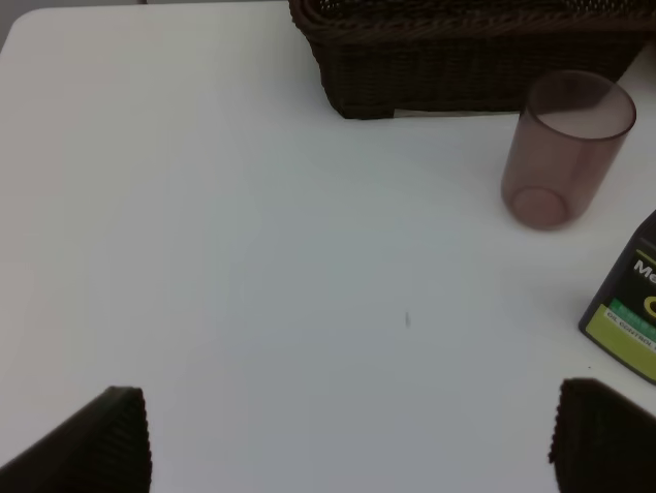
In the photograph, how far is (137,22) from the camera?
2.195 ft

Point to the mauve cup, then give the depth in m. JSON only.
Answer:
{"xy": [565, 148], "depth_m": 0.410}

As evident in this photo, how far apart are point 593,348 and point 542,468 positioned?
0.09m

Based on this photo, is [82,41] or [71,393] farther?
[82,41]

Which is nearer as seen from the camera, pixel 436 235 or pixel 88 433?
pixel 88 433

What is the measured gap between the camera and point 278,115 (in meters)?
0.57

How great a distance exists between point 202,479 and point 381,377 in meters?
0.12

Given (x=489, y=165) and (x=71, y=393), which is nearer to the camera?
(x=71, y=393)

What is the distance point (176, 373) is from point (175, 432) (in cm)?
3.9

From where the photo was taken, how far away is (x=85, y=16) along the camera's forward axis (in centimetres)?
67.7

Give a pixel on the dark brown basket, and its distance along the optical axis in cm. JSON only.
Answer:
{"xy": [462, 60], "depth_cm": 50.3}

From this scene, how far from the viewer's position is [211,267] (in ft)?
1.50

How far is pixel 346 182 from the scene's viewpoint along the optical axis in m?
0.51

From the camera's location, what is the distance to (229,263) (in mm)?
461

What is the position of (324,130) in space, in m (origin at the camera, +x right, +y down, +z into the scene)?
(-0.003, -0.103, 0.556)

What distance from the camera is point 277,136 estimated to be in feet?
1.81

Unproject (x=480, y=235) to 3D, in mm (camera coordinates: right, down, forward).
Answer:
(116, -9, 477)

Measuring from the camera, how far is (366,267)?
1.503 ft

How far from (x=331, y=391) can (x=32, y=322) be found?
8.18 inches
